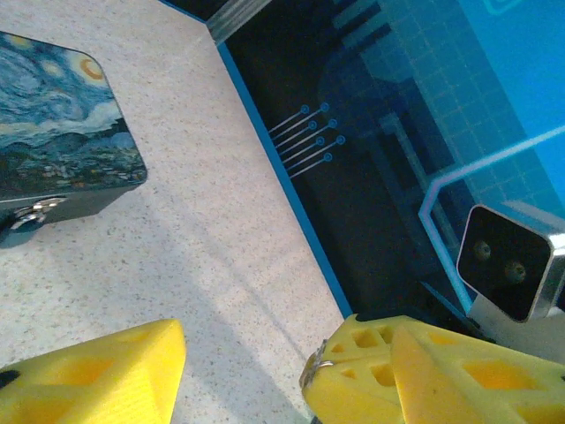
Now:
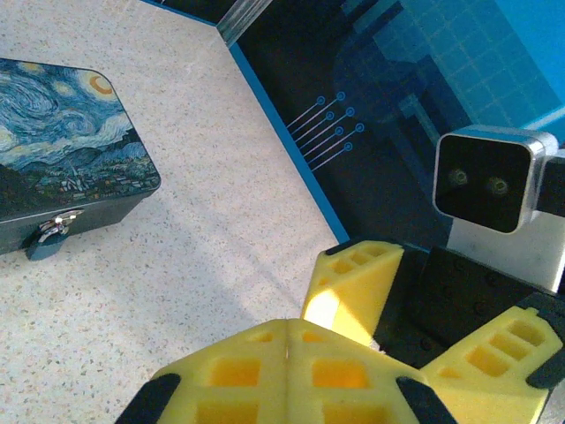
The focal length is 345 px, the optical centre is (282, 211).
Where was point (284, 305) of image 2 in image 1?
[258, 310]
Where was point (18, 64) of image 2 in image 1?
[5, 37]
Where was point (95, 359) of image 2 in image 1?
hidden
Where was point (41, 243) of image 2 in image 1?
[13, 230]
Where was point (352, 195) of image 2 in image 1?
[328, 205]
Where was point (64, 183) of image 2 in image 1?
[47, 168]
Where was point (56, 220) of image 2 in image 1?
[34, 206]
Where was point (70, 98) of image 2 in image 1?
[58, 79]
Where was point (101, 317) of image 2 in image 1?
[71, 313]
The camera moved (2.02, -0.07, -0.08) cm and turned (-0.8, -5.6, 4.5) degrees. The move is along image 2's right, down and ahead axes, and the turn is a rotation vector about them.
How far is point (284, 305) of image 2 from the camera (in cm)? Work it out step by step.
Match in image 1: (258, 310)
Lens distortion: small
With the camera's turn undone = (258, 310) rotated by (0.8, 5.6, -4.5) degrees = (299, 305)
Shift in x = 299 - 284 = 15 px
Pixels from centre = 299 - 282 = 17 px
Depth = (focal length * move right - pixels from centre * move ahead) / shift = (345 * 2.02 - 17 * (-0.08)) / 15 = (696.9 - (-1.36)) / 15 = 698.26 / 15 = 46.6 cm
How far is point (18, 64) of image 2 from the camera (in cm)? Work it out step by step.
Match in image 1: (5, 37)
Lens distortion: small
With the camera's turn undone = (5, 37) rotated by (0.8, 5.6, -4.5) degrees = (43, 63)
Shift in x = 43 - 18 = 25 px
Pixels from centre = 43 - 282 = -239 px
Depth = (focal length * move right - pixels from centre * move ahead) / shift = (345 * 2.02 - (-239) * (-0.08)) / 25 = (696.9 - 19.12) / 25 = 677.78 / 25 = 27.1 cm
